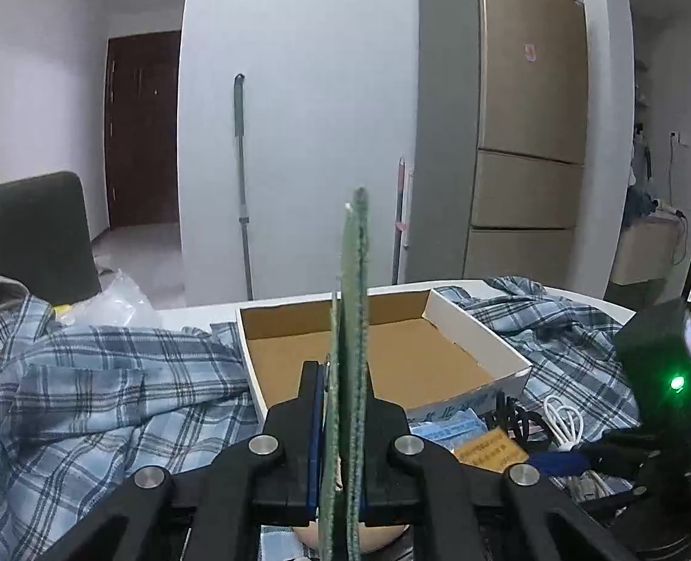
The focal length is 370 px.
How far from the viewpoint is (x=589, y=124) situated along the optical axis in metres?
1.288

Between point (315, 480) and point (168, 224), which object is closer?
point (315, 480)

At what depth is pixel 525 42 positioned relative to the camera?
92.8 cm

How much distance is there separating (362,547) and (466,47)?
1.293 meters

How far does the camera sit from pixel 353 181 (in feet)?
4.833

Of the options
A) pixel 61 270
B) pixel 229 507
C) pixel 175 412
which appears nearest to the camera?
pixel 229 507

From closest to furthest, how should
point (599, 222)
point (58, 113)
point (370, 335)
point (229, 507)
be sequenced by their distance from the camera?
point (229, 507) < point (370, 335) < point (599, 222) < point (58, 113)

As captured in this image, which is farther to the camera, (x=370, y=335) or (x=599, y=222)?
(x=599, y=222)

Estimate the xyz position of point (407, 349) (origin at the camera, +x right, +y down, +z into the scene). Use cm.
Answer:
(6.9, 7.6, 40.4)

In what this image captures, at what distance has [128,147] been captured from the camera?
10.816 feet

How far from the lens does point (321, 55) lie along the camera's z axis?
124.9 centimetres

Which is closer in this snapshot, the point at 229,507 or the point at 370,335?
the point at 229,507

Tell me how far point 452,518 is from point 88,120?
392.9cm

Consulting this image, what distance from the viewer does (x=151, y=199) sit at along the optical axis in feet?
11.700

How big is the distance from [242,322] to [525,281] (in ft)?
1.534

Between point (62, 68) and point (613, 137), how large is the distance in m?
3.677

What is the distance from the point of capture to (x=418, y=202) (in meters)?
1.507

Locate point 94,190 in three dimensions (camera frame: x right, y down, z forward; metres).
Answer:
(-2.518, -0.901, 3.063)

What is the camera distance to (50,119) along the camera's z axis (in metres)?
1.956

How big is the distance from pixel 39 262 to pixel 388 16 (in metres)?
1.521

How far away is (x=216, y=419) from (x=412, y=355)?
21.2 centimetres

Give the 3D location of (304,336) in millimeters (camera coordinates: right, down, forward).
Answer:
(-46, 62, 413)

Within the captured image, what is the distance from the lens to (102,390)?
24.7 cm
